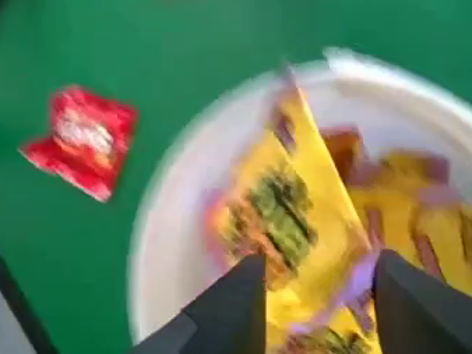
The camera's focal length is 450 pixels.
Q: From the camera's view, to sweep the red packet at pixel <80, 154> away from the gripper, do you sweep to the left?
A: yes
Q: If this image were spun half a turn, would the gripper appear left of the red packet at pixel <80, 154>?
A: yes
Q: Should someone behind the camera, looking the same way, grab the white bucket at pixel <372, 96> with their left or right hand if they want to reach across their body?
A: left
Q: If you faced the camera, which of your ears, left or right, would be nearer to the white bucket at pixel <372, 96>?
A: left
